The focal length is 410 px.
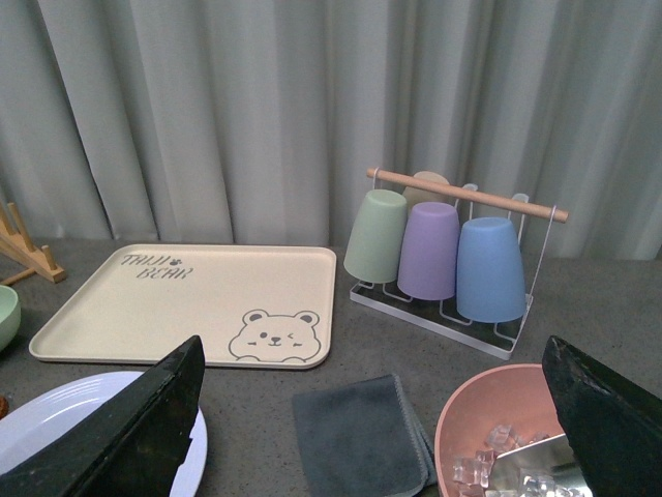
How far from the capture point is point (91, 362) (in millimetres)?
506

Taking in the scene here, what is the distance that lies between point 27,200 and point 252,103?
1.560 feet

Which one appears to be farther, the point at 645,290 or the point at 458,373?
the point at 645,290

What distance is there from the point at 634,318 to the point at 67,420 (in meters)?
0.71

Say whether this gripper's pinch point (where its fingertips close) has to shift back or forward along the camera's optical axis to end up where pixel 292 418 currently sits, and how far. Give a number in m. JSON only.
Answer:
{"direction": "forward", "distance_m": 0.329}

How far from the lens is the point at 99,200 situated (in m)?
0.75

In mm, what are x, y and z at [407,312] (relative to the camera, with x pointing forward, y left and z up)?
(566, -104, -80)

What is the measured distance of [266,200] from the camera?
71.3 centimetres

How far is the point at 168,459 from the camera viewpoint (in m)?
0.08

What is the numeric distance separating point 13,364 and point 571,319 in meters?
0.73

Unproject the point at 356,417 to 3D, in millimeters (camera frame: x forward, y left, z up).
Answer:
(421, -25, -168)

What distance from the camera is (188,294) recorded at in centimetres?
62.4

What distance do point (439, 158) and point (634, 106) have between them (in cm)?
28.6

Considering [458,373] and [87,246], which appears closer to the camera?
[458,373]

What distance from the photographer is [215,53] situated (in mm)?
608

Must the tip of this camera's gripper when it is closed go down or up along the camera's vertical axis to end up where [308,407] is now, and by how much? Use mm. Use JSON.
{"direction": "down", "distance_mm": 140}

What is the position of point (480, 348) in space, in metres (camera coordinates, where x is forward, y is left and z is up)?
(0.516, -0.187, -0.119)

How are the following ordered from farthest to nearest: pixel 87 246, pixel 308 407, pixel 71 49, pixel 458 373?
pixel 87 246, pixel 71 49, pixel 458 373, pixel 308 407

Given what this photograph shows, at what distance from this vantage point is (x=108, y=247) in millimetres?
752

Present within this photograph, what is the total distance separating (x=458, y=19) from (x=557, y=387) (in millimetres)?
599

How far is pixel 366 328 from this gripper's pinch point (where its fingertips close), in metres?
0.46

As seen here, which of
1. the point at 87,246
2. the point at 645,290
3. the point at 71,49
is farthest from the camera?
the point at 87,246

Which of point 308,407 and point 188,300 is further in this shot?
point 188,300

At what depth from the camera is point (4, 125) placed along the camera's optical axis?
66.7 cm

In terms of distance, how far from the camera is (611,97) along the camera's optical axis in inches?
23.13

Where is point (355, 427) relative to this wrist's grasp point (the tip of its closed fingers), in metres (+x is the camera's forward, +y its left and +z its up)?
(0.311, -0.016, -0.151)

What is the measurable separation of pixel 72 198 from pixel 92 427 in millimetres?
793
